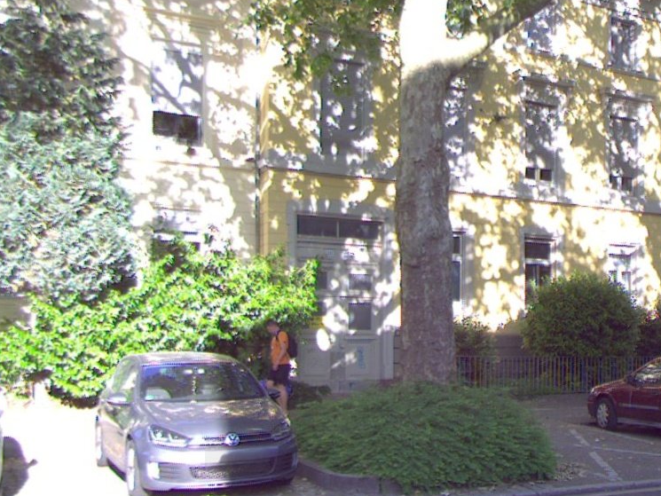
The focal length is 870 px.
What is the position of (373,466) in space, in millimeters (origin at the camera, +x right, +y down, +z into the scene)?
(481, 2321, 9607)

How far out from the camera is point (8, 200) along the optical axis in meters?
16.3

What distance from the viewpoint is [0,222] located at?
16398 millimetres

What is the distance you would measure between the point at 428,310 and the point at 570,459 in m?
2.70

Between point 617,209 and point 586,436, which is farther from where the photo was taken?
point 617,209

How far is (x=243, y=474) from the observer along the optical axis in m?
9.22

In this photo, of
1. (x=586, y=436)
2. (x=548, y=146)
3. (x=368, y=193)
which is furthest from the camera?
(x=548, y=146)

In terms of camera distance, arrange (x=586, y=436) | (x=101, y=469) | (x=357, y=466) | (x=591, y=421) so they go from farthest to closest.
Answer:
1. (x=591, y=421)
2. (x=586, y=436)
3. (x=101, y=469)
4. (x=357, y=466)

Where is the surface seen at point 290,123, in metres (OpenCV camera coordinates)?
(-0.87, -2.87, 21.94)

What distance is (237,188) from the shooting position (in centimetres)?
2196

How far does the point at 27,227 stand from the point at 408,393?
842 centimetres

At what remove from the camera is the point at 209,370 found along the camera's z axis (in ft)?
37.9

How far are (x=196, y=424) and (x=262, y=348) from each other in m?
11.9

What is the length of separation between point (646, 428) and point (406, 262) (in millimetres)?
6076

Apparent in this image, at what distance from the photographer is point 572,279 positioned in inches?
852

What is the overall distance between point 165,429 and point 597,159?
19937mm

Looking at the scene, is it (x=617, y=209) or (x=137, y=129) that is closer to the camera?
(x=137, y=129)

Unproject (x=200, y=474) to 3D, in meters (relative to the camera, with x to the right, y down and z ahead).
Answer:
(-1.28, 2.21, 9.06)

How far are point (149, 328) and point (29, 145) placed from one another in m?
3.77

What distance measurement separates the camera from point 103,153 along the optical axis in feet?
56.4

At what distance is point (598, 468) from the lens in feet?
34.3

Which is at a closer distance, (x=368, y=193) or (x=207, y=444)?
(x=207, y=444)

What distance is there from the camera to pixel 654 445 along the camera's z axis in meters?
12.1
